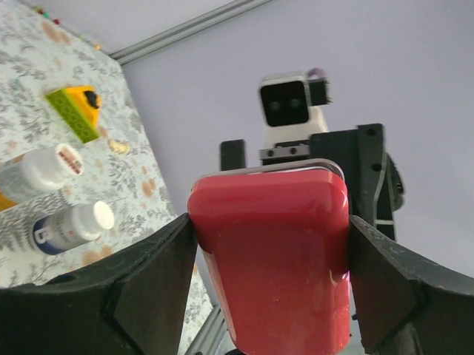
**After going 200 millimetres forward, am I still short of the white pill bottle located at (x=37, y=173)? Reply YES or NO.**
NO

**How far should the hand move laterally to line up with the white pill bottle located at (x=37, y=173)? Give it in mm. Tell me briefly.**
Looks like 248 millimetres to the left.

